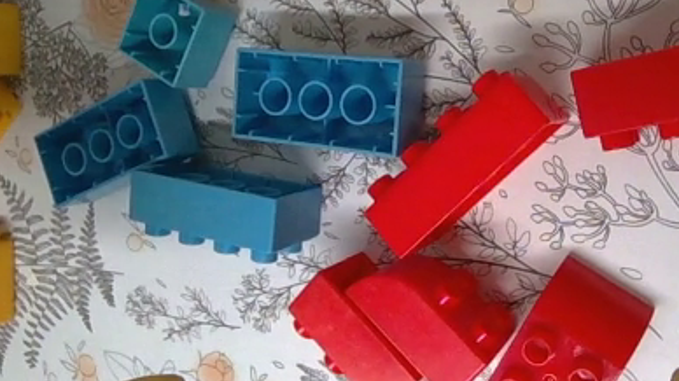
Is the blue brick located at column 356, row 103 narrow enough to go between the gripper's fingers at their full opening of 17mm? Answer yes or no.
No.

Moving the blue brick located at column 356, row 103 horizontally to reach the red lego located at column 664, row 90: right or left?
Right.

